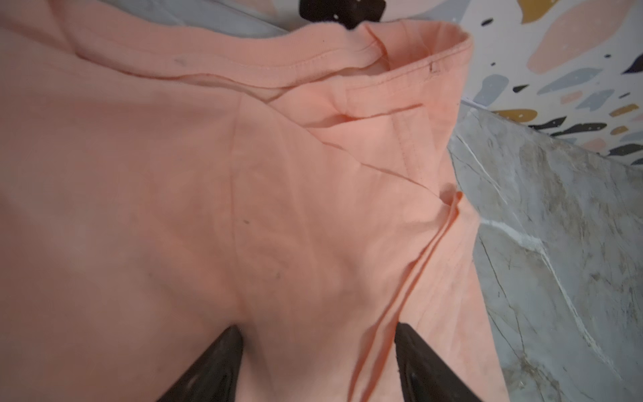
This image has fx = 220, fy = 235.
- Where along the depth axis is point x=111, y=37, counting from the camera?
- 3.8 in
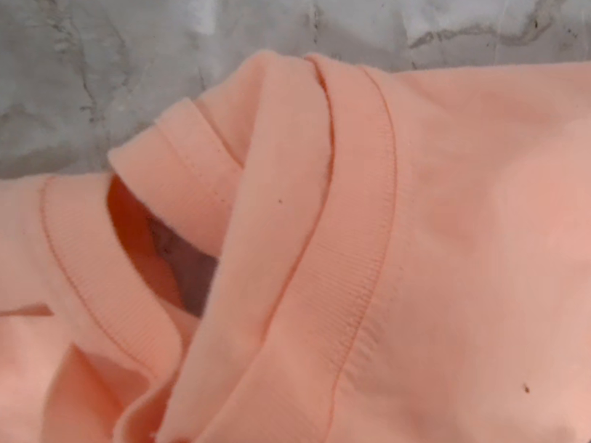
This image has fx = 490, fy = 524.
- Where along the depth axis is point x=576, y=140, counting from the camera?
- 5.0 in
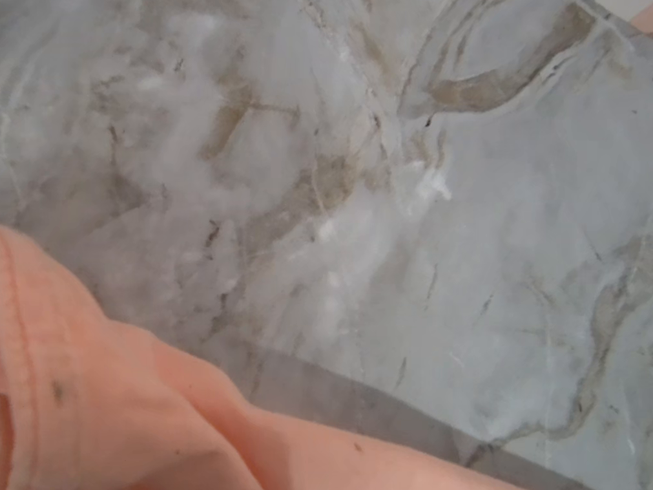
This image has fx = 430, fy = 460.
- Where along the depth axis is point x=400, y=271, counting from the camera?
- 5.6 in
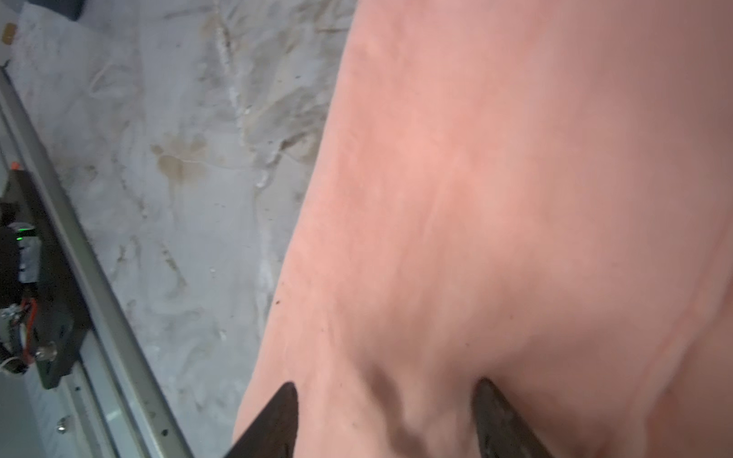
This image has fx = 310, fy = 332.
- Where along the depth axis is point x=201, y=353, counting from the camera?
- 6.7 in
